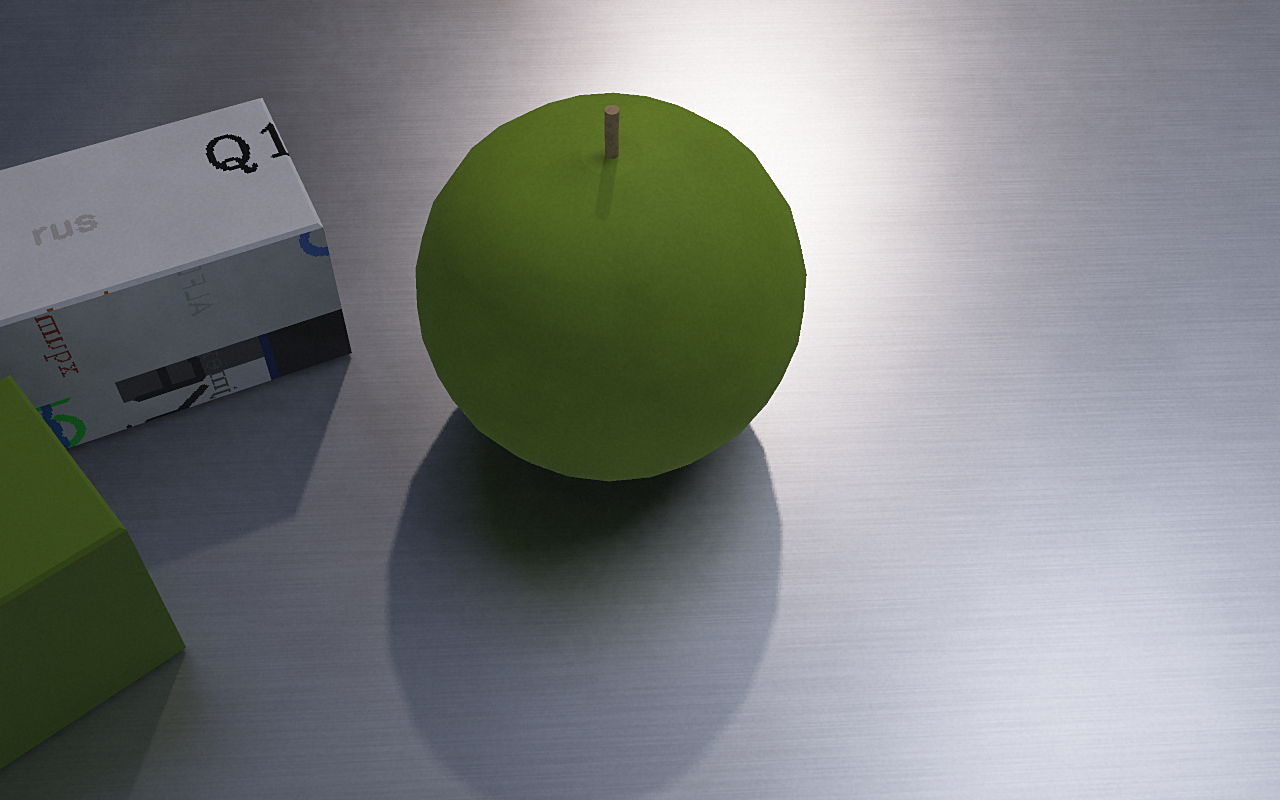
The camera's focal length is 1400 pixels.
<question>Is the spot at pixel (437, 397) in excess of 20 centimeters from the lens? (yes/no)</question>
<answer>yes</answer>
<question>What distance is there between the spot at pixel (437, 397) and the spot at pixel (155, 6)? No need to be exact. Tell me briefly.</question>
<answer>My estimate is 16 centimeters.</answer>
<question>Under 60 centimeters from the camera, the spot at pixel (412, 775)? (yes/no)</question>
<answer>yes</answer>
